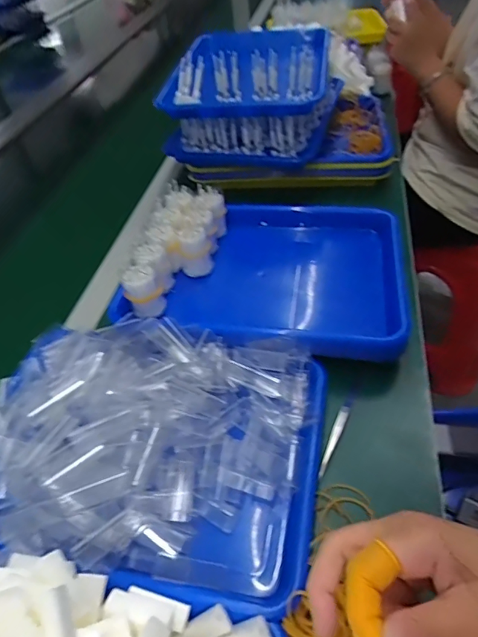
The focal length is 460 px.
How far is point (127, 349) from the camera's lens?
466mm

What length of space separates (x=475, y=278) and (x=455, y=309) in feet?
0.37

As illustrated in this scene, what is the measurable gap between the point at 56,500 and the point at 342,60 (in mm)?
1119

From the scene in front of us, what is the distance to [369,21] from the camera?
5.378 ft

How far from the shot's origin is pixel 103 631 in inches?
11.34

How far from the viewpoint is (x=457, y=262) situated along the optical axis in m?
1.16

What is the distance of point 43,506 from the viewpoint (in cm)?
38.3

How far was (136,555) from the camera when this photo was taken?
370 millimetres

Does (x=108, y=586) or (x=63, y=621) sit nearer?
(x=63, y=621)

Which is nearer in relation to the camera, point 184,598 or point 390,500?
point 184,598

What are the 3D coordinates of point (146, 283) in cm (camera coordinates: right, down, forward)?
(-10.3, -4.0, 52.0)

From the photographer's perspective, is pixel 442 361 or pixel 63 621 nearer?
pixel 63 621

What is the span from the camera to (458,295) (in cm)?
127.0

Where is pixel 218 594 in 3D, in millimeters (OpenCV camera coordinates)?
(-15, 204, 341)

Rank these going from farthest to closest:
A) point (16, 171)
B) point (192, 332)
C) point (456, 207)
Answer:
point (16, 171) → point (456, 207) → point (192, 332)

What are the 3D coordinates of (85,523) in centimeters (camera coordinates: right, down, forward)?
(-12.2, 16.2, 36.7)

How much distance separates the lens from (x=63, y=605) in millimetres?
276

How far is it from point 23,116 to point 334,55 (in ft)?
4.62

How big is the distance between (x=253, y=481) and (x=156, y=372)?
13.5 centimetres

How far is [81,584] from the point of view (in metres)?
0.32

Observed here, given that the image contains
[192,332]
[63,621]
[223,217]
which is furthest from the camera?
[223,217]

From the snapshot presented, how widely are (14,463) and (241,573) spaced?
0.21 m

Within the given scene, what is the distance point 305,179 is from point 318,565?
65.0 centimetres
